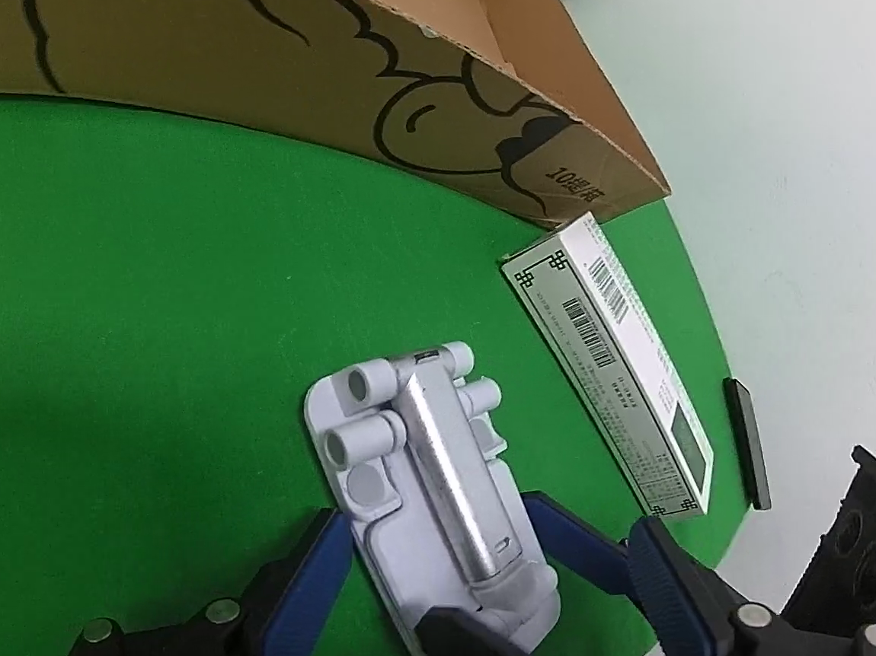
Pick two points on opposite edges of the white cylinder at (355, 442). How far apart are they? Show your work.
True span ≈ 2.2 cm
Edge pixels: (326, 453), (404, 425)
Span in pixels = sqrt((404 - 326)^2 + (453 - 425)^2) = 83 px
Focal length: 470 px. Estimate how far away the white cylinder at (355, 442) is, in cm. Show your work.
Depth = focal length * true span / span in pixels = 470 * 2.2 / 83 = 12.5 cm
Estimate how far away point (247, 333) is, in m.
0.11
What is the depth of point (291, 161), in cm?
13.6
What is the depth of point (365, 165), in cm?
16.4
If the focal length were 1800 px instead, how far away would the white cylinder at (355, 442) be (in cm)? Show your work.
Depth = focal length * true span / span in pixels = 1800 * 2.2 / 83 = 47.7 cm
